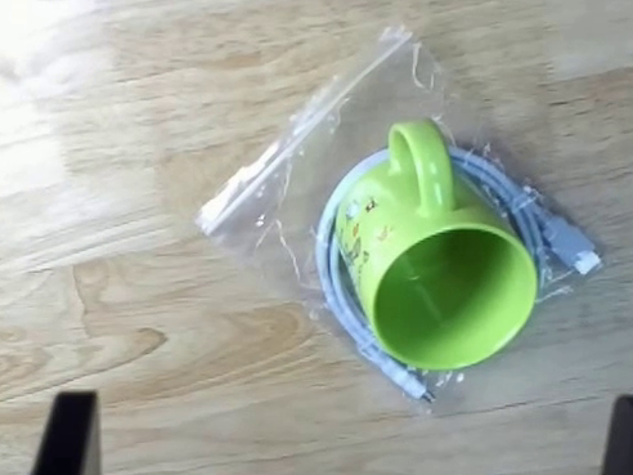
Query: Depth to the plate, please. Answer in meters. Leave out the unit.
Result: Plate not found.
Query: distance from point (x=631, y=240) to the empty cup near (x=452, y=296), in meters? Leave out the unit.
Result: 0.118
